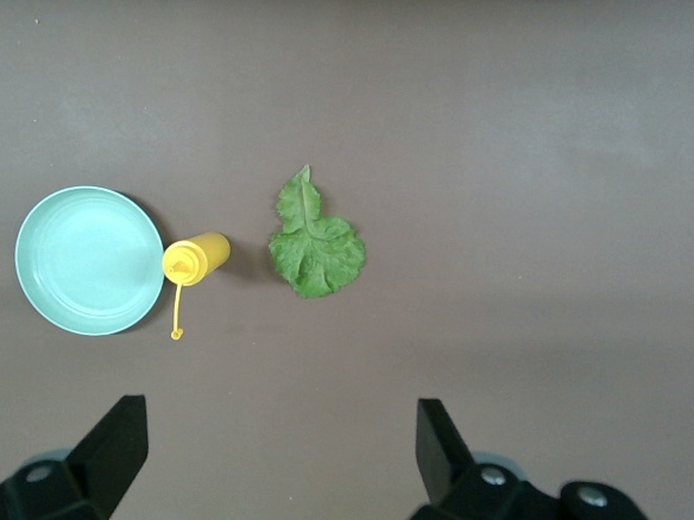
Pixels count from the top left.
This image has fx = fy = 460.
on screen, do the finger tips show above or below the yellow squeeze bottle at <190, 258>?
below
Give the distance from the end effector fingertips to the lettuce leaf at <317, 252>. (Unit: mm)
443 millimeters
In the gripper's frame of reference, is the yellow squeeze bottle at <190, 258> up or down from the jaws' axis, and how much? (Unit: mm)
up 8 millimeters
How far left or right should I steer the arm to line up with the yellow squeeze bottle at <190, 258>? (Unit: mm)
left 114 millimeters
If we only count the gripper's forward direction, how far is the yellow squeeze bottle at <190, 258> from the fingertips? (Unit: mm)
307 millimeters
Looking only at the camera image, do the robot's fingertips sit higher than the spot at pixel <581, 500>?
yes
